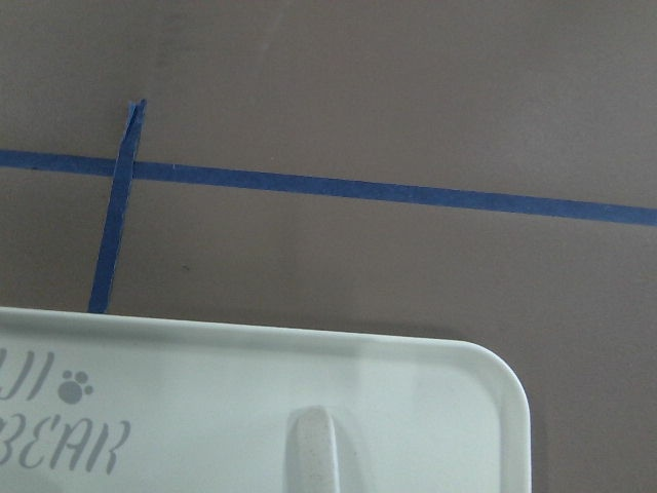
Input: What distance is the spot at 290,429 from the camera at?
A: 0.128 meters B: 0.233 meters
Output: B
Input: Find the depth of the spot at 131,282.
A: 0.436 meters B: 0.248 meters
Output: B
Input: Give me the range from the camera to the spot at 141,314.
A: 0.104 meters B: 0.067 meters C: 0.244 meters D: 0.159 meters
Output: C
Input: How far is the spot at 141,314 away from the spot at 182,274?
A: 0.029 meters B: 0.123 meters C: 0.254 meters D: 0.059 meters
Output: A
Input: Determine whether the spot at 393,211 is positioned at a distance of less than 0.1 meters from the camera.
A: No B: Yes
Output: A
Input: Distance from the spot at 249,49 to the spot at 131,282?
A: 0.252 meters B: 0.088 meters C: 0.424 meters D: 0.149 meters
Output: D
Input: What's the distance between the spot at 290,429 and the spot at 393,211?
A: 0.125 meters B: 0.081 meters
Output: A
Input: What depth does the camera see the spot at 249,49 at?
A: 0.983 meters B: 0.525 meters C: 0.280 meters D: 0.149 meters
Output: C
